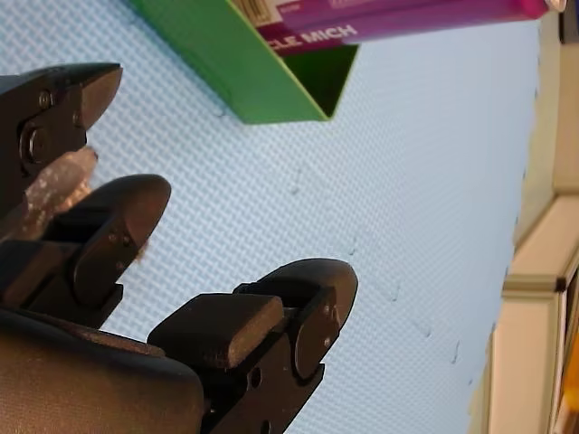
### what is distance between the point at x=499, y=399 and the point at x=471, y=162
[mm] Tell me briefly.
A string stretched from the point at x=499, y=399 to the point at x=471, y=162 would measure 846 millimeters.

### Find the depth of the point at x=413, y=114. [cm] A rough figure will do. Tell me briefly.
Along the camera's viewing axis, the point at x=413, y=114 is 36 centimeters out.

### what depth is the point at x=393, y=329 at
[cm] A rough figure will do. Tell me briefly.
The range from the camera to the point at x=393, y=329 is 35 centimeters.

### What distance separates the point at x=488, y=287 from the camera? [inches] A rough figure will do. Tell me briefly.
In camera coordinates, the point at x=488, y=287 has a depth of 17 inches.

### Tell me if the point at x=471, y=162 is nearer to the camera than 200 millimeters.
no

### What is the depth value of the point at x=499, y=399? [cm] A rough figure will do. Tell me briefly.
The distance from the camera to the point at x=499, y=399 is 109 centimeters.

